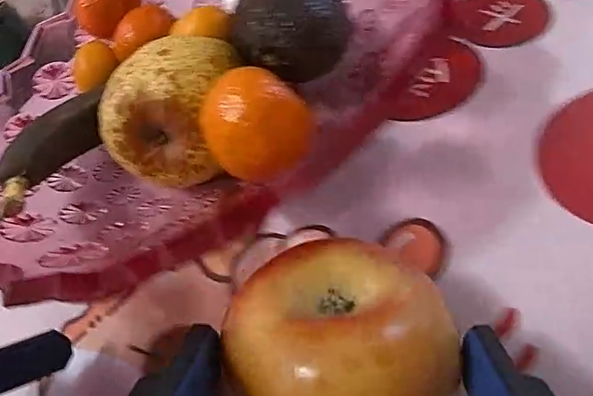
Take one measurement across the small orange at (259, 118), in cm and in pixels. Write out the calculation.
Real size ~ 3.6 cm
Edge pixels: (217, 161), (290, 88)
Apparent size = sqrt((290 - 217)**2 + (161 - 88)**2) = 103 px
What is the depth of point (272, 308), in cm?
11.1
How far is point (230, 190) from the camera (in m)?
0.195
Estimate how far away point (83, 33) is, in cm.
25.3
